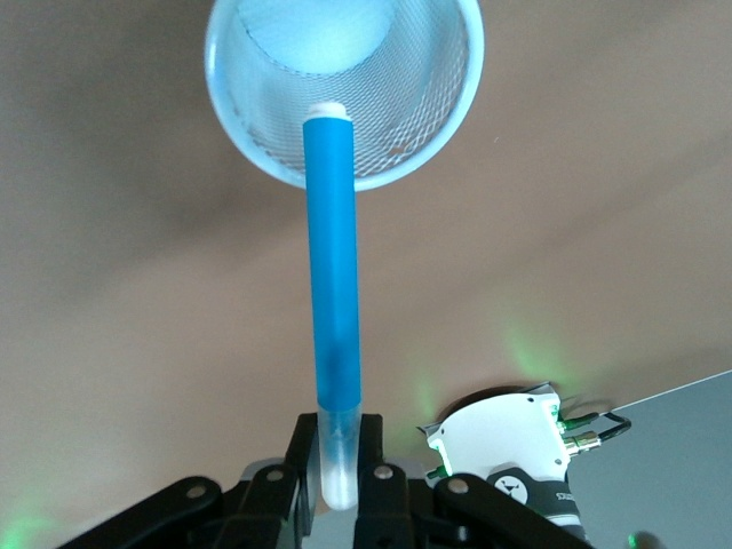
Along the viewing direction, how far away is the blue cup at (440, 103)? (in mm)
Approximately 169 mm.
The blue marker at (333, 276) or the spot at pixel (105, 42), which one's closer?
The blue marker at (333, 276) is closest.
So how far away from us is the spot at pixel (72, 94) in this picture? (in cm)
Somewhere near 22.1 cm.
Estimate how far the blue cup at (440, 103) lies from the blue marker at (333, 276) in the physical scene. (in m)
Best guess: 0.084 m.
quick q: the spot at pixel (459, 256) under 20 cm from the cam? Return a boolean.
false
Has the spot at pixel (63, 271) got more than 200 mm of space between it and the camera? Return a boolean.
true
